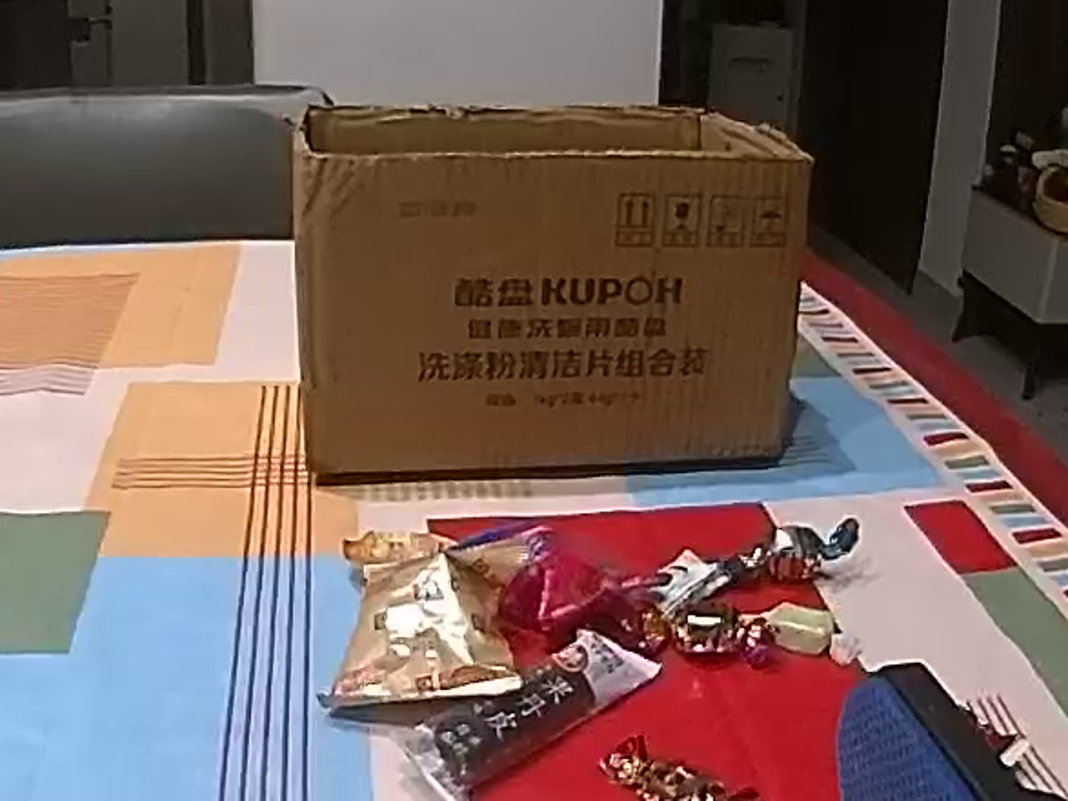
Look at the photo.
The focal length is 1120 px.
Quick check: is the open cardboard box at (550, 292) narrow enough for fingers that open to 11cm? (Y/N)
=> N
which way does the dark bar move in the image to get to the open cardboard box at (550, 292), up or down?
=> up
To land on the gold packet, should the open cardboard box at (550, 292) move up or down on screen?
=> down
